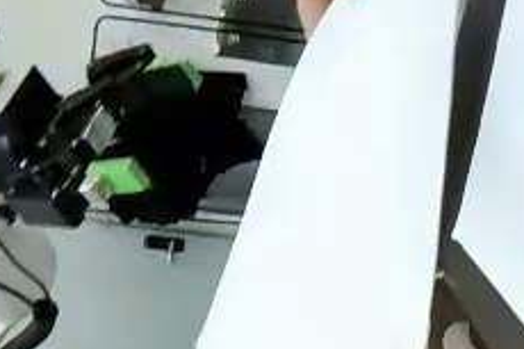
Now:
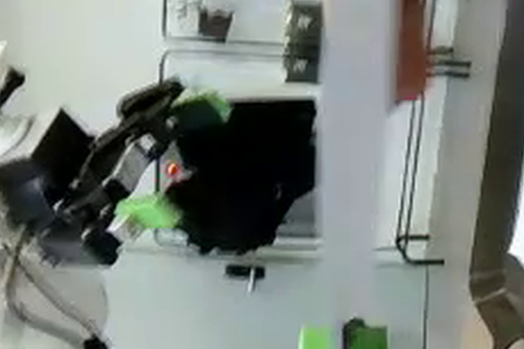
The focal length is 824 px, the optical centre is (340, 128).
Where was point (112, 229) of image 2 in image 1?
[83, 189]
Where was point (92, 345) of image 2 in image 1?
[42, 307]
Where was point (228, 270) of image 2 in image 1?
[148, 240]
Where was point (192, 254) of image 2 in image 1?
[113, 222]
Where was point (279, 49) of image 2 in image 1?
[213, 21]
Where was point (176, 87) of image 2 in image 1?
[148, 54]
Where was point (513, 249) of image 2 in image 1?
[455, 234]
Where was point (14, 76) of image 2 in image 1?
out of view
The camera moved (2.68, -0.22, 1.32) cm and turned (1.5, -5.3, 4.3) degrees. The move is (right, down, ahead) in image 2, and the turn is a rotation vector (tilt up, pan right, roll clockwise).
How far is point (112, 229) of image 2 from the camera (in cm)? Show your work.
In image 1: (83, 189)
Lens distortion: too large to triangulate
Depth by eye ≈ 49.4 cm
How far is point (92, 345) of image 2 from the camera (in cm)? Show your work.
In image 1: (42, 307)
Lens distortion: too large to triangulate
Depth by eye ≈ 64.2 cm
